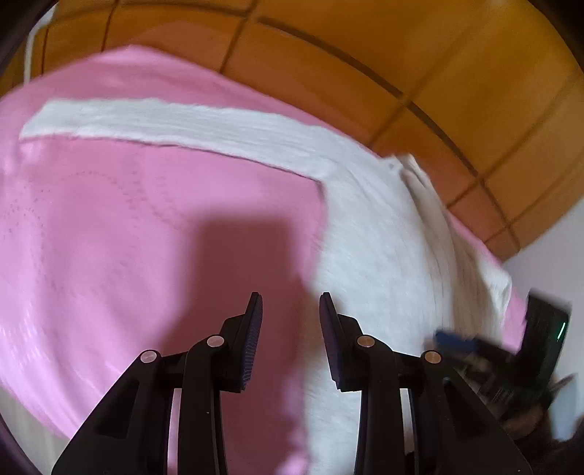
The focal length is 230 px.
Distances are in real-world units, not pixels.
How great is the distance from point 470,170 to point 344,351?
2.396ft

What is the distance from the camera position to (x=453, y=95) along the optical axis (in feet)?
1.128

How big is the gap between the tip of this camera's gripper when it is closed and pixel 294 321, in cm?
2.5

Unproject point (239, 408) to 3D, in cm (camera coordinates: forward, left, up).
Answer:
(10.0, 3.0, -9.5)

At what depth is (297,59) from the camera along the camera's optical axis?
1.154 ft

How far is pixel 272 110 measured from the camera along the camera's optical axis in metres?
0.330

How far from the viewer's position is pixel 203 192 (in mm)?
165

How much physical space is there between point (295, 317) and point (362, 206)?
0.154m

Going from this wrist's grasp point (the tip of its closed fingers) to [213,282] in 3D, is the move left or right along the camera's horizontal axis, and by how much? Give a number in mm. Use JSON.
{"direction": "left", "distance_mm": 49}

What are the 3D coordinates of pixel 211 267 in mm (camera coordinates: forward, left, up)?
(139, 52, -16)

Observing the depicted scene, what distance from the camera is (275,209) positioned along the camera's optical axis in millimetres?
193

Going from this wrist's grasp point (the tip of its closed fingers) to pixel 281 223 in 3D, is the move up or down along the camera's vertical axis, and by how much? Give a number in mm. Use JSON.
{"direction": "up", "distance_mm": 51}

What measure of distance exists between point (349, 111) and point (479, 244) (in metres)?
0.755

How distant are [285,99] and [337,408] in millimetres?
534

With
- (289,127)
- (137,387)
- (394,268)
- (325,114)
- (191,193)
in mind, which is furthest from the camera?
(325,114)

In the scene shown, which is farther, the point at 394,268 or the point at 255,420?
the point at 394,268

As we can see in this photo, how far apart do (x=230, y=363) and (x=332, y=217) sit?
0.171 metres

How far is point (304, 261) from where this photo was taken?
0.178m

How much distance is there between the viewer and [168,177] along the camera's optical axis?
0.155m

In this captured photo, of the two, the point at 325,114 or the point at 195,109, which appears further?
the point at 325,114

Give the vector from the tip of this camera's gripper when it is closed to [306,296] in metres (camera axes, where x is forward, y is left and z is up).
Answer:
(0.031, -0.011, -0.005)

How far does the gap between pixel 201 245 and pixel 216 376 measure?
0.096 metres

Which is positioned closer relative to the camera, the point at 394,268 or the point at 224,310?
the point at 224,310

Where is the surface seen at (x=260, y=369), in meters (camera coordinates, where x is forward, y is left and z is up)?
(0.119, 0.019, -0.077)

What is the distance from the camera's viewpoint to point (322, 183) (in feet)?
0.791

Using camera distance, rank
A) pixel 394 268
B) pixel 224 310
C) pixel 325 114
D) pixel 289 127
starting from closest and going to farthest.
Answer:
pixel 224 310
pixel 394 268
pixel 289 127
pixel 325 114

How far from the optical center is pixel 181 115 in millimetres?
200
